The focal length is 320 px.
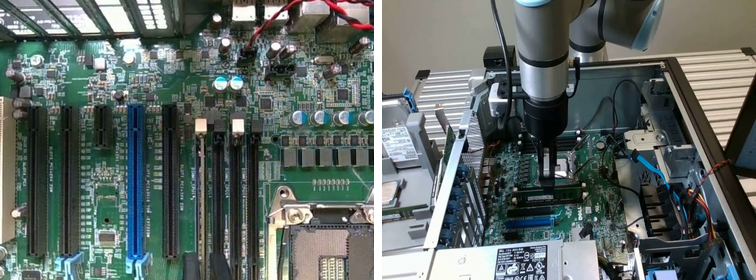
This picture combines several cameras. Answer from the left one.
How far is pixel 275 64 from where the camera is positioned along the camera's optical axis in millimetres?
194

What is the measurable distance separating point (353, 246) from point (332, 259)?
0.015m

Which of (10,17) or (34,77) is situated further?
(34,77)

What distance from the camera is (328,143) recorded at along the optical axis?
19.4 cm

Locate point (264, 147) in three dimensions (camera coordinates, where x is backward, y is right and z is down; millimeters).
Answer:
(-195, 47, 4)

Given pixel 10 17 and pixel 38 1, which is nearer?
pixel 38 1

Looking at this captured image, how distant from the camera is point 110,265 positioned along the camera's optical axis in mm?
194

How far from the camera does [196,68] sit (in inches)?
7.82

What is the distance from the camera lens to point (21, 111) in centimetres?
19.2

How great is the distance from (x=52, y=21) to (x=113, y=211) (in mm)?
118

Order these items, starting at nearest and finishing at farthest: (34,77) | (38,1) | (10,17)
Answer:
1. (38,1)
2. (10,17)
3. (34,77)

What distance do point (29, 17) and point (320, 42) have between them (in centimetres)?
16.8

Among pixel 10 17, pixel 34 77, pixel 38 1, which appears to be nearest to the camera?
pixel 38 1

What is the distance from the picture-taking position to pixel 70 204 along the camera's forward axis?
19.3 cm

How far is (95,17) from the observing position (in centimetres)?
17.1

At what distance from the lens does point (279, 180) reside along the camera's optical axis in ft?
0.636

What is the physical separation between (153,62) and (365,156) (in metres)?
0.138

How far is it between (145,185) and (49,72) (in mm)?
94

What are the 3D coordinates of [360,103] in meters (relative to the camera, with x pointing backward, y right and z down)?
(-0.195, 0.105, -0.022)

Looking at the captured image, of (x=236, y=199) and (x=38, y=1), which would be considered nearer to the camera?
(x=38, y=1)

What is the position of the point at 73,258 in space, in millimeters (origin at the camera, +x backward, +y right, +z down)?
(-185, -67, 69)

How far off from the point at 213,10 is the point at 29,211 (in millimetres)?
164

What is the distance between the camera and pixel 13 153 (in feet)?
0.634
